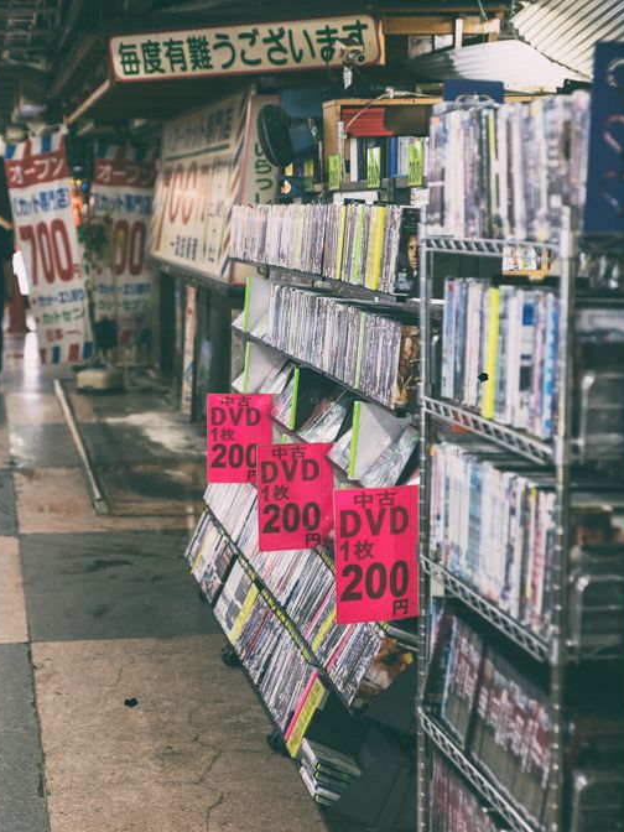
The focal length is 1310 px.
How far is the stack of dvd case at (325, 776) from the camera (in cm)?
460.5
